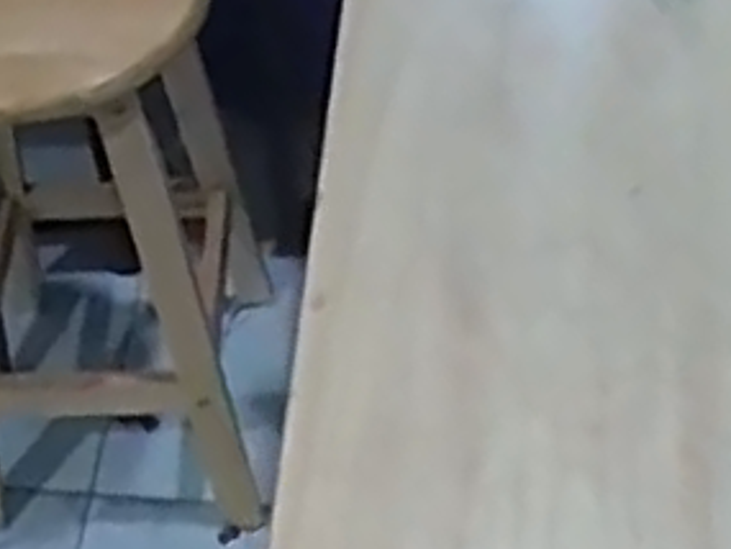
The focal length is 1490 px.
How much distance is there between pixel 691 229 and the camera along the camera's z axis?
754 mm

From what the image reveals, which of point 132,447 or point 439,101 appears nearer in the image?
point 439,101

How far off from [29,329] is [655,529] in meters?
1.310

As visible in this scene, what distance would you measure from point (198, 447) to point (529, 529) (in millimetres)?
1084

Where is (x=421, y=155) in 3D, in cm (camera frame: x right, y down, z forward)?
(3.0, -6.4, 79.5)

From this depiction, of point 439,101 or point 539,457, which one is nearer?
point 539,457

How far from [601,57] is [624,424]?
255 millimetres

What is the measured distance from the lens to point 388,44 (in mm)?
864

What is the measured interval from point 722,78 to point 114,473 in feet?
3.422

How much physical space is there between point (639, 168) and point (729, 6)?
153 millimetres

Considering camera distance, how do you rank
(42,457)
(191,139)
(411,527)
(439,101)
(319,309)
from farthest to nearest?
1. (42,457)
2. (191,139)
3. (439,101)
4. (319,309)
5. (411,527)

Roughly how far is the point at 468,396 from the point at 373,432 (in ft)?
0.155

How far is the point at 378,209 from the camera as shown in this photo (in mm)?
773

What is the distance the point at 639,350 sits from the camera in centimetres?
70.7

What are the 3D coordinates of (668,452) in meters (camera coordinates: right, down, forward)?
(0.132, 0.077, 0.668)

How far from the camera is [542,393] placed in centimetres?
69.4

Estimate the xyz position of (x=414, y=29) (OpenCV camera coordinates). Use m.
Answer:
(0.028, -0.143, 0.871)

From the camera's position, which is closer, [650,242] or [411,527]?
[411,527]

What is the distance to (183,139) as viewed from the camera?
59.81 inches

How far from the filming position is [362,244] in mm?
759

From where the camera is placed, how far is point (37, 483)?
1.694 m

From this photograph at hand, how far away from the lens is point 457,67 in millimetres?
844

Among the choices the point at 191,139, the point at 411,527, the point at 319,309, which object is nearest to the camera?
the point at 411,527
